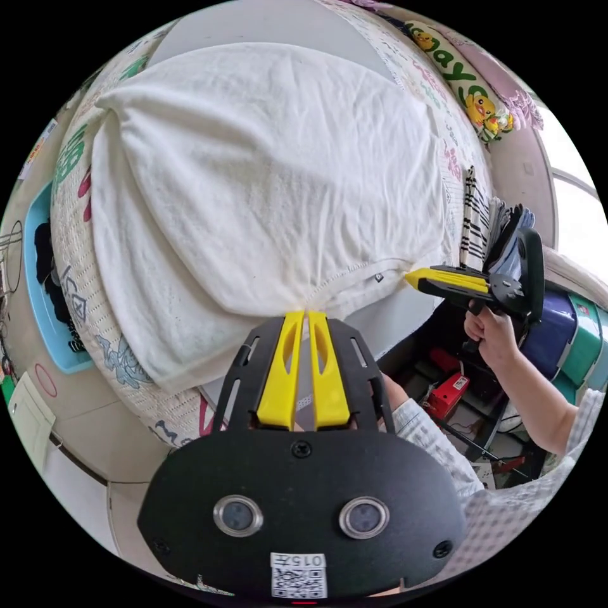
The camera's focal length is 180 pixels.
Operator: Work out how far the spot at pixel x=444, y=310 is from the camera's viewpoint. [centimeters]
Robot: From where the picture was taken, the spot at pixel x=444, y=310 is about 98 centimeters away.
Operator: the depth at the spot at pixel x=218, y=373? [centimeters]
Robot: The distance from the camera to the spot at pixel x=218, y=373 is 16 centimeters.
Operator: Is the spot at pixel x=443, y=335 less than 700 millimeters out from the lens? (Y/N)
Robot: N
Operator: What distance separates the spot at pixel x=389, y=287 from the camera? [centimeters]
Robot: Along the camera's viewing axis, the spot at pixel x=389, y=287 is 24 centimeters out.
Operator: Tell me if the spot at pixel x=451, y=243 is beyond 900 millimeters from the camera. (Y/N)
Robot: N
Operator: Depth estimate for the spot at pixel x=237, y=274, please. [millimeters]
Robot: Looking through the camera, the spot at pixel x=237, y=274 is about 146 millimeters away.
